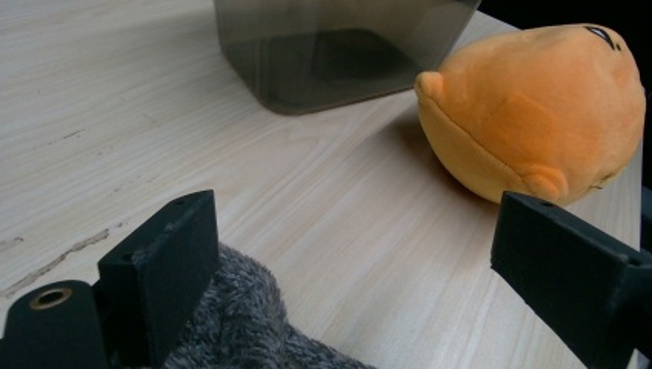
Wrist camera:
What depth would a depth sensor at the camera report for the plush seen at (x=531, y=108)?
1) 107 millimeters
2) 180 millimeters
2
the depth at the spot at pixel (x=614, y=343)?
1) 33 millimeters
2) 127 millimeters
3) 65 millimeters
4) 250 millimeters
3
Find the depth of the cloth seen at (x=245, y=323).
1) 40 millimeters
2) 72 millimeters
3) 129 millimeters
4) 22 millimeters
3
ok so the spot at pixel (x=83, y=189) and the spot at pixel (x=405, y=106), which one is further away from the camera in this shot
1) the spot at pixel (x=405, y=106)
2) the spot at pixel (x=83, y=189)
1
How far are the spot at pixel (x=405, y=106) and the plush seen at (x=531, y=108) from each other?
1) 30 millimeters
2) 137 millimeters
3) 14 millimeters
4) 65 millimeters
2
